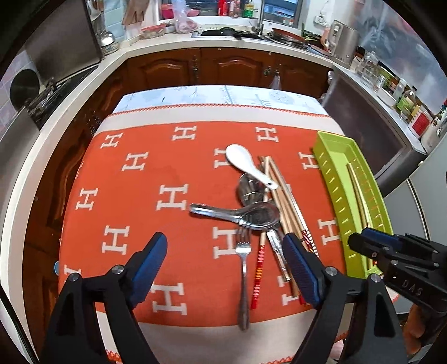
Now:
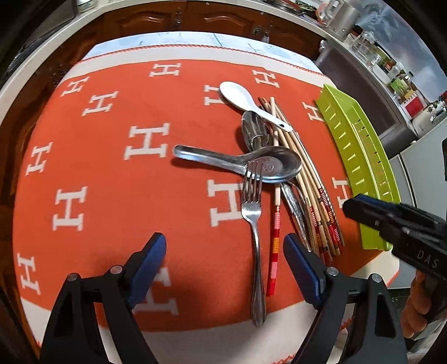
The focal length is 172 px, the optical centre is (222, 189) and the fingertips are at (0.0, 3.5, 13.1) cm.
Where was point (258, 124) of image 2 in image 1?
[252, 184]
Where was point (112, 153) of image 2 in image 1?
[147, 204]
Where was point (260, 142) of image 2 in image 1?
[253, 198]
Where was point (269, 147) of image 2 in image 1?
[258, 203]
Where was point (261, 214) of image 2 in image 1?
[249, 251]
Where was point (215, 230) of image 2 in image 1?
[216, 261]
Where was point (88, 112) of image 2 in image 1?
[126, 169]
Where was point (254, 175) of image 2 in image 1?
[246, 224]
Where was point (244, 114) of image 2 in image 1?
[242, 176]
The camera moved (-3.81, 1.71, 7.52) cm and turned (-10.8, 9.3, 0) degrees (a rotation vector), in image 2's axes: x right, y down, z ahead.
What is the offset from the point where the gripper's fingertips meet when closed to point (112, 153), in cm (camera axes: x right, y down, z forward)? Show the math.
Same point in image 1: (147, 204)
Lens distortion: too large to triangulate
Depth ≈ 15.6 cm
Right of the camera ≈ -12.0 cm
Down from the camera ≈ -4.0 cm
From the fingertips = (right, down, depth) − fingertips = (-12.0, -4.0, 15.6) − (0.0, 3.5, 13.1) = (-12.0, -7.5, 2.5) cm
Is that point where the fingertips would close? no
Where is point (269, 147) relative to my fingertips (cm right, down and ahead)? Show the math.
Same point in image 1: (258, 203)
Lens distortion: small
With the camera's turn undone = (258, 203) rotated by (10.8, -9.3, 0) degrees = (230, 170)
Shift in x = 230 − 269 = -39 px
Pixels from centre = 230 − 222 = 8 px
Depth = (focal length × move right − pixels from centre × move ahead) ÷ shift = (172 × (-3.81) − 8 × 7.52) ÷ (-39) = (-655.32 − 60.16) ÷ (-39) = -715.48 ÷ (-39) = 18.3 cm
Right of the camera ≈ 5.3 cm
Down from the camera ≈ -4.7 cm
From the fingertips = (right, down, depth) − fingertips = (5.3, -4.7, 18.3) − (0.0, 3.5, 13.1) = (5.3, -8.2, 5.2) cm
Is that point where the fingertips would close? no
